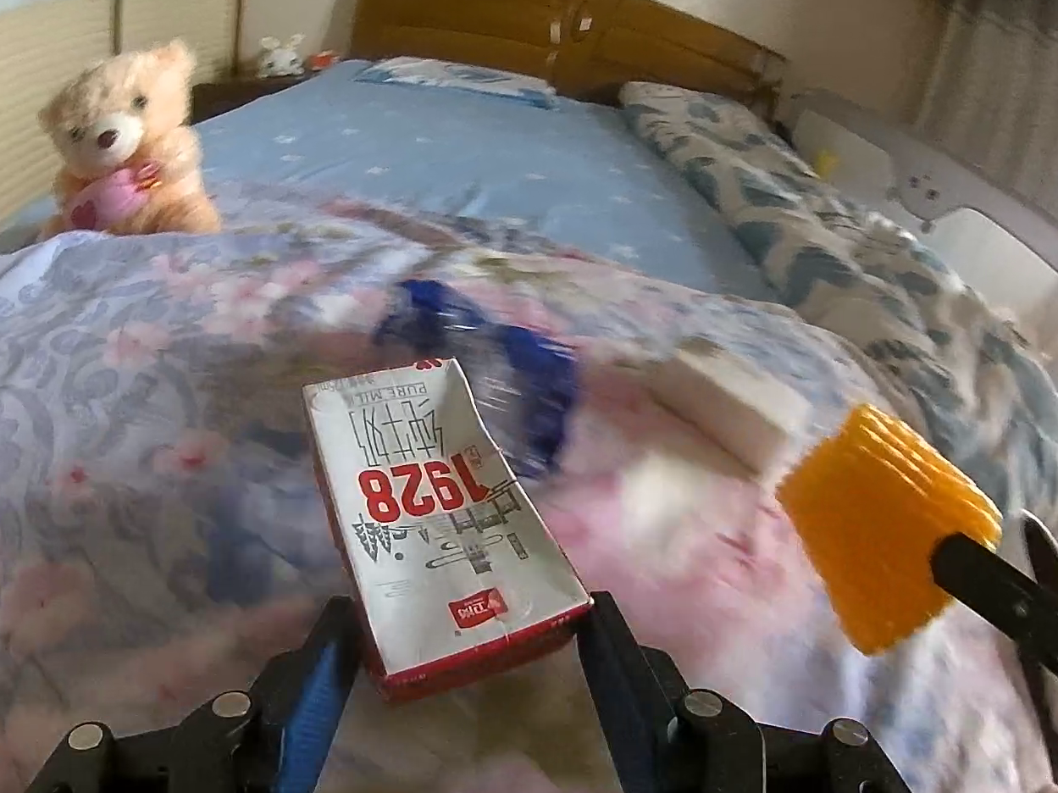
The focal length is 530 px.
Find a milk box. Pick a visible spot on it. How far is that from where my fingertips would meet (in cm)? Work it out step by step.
Where the fingertips would meet: at (464, 609), depth ~ 13.1 cm
Milk box: at (436, 522), depth ~ 11.6 cm
Ahead = object depth - fingertip depth = 11.6 - 13.1 = -1.5 cm
Right of the fingertips ~ -0.6 cm
Down from the fingertips ~ -2.4 cm
Distance = sqrt(ahead**2 + right**2 + down**2) = sqrt((-1.5)**2 + (-0.6)**2 + (-2.4)**2) = 2.9 cm
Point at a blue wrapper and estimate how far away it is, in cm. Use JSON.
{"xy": [482, 341], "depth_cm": 19.4}
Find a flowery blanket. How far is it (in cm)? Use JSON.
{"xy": [68, 441], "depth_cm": 18.4}
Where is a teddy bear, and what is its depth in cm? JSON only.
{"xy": [123, 144], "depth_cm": 28.0}
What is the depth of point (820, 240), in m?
0.616
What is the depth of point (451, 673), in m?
0.100
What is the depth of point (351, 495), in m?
0.119
